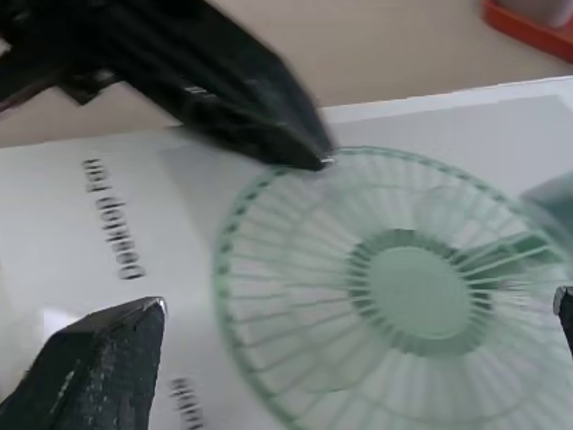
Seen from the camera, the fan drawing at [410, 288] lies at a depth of 6 in.
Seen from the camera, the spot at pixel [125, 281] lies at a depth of 5 in.
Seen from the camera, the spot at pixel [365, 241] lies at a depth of 6 in.
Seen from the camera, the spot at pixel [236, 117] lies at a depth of 6 in.
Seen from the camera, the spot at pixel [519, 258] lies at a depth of 7 in.
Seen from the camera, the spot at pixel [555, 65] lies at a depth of 17 in.
